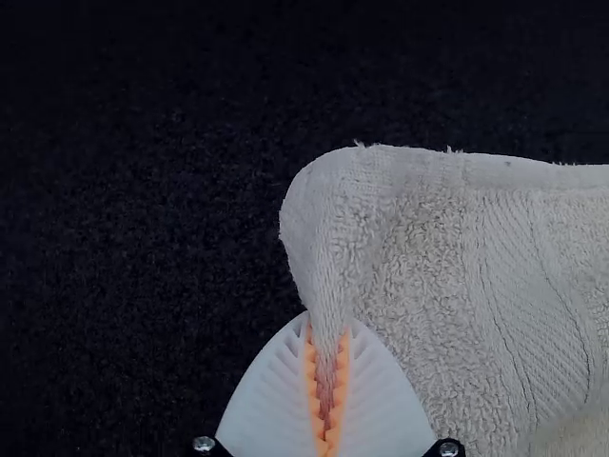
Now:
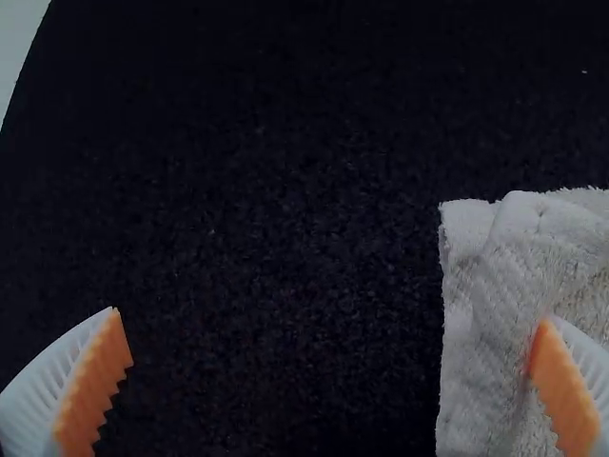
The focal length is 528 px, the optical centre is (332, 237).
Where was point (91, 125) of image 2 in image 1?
out of view
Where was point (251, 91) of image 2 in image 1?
[66, 416]
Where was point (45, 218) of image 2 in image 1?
out of view
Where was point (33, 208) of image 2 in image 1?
out of view
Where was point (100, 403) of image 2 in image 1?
on the gripper
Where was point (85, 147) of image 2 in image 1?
out of view
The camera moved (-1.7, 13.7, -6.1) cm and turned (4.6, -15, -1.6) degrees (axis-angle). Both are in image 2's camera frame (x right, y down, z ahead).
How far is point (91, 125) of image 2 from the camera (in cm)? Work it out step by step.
In image 1: out of view, so can't triangulate
Estimated depth ≈ 23.7 cm
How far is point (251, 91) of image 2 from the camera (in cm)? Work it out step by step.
In image 1: (66, 416)
Lens distortion: too large to triangulate
Estimated depth ≈ 22.3 cm
